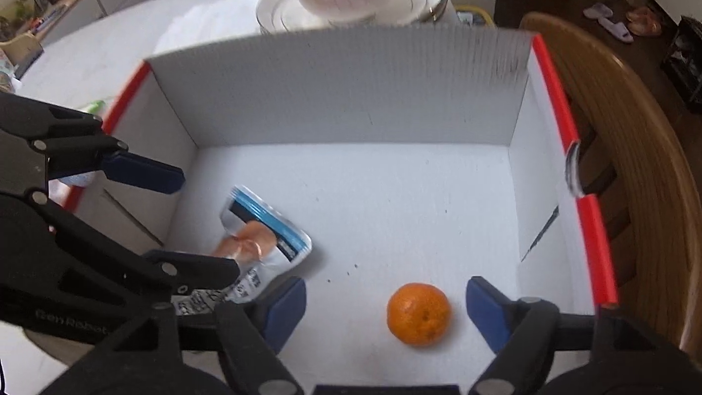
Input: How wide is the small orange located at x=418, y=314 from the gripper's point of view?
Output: 3.7 centimeters
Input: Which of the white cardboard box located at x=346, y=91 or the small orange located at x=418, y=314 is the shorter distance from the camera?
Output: the small orange
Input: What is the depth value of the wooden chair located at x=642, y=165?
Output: 27.3 centimeters
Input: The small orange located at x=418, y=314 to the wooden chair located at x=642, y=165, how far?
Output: 24.5 centimeters
